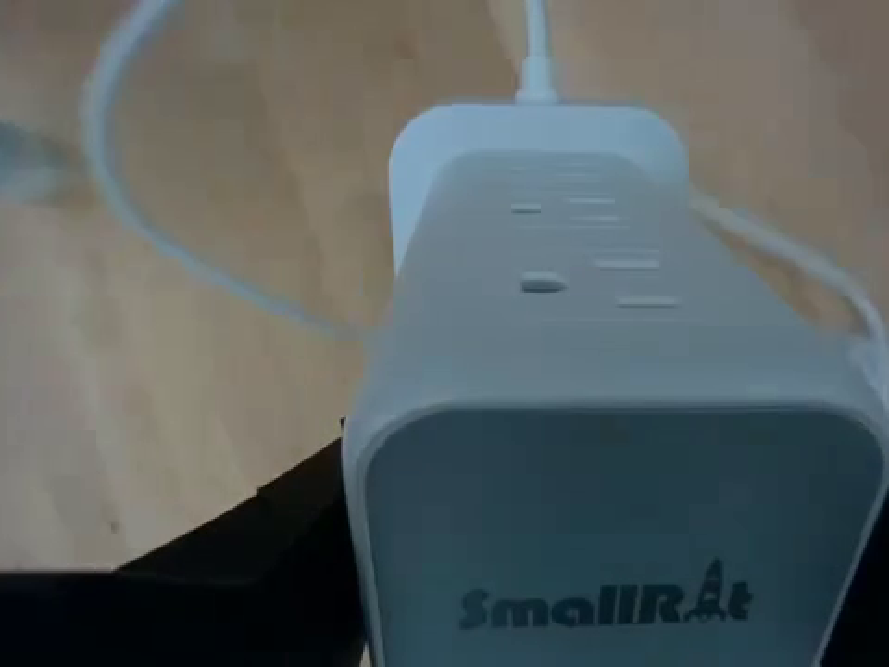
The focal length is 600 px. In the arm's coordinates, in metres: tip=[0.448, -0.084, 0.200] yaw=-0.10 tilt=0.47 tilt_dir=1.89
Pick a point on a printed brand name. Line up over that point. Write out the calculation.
Printed brand name: pixel (604, 603)
Spot straight below the gripper: (570, 443)
Error right in the picture: about 0.008 m
Error up in the picture: about -0.014 m
Picture right, in the arm's axes = (cos(yaw), sin(yaw)) = (cos(-0.10), sin(-0.10)) = (0.995, -0.100)
Picture up, in the arm's axes = (-sin(yaw), cos(yaw)) = (0.100, 0.995)
Move = error right * picture right + error up * picture up = 0.008 * (0.995, -0.100) + (-0.014) * (0.100, 0.995) = (0.007, -0.015) m
New position = tip + move = (0.448, -0.084) + (0.007, -0.015) = (0.455, -0.099) m
Length of the move = sqrt(0.007^2 + (-0.015)^2) = 0.017 m
Lined up before the move (within 0.02 m)? 0.017 < 0.02, so yes
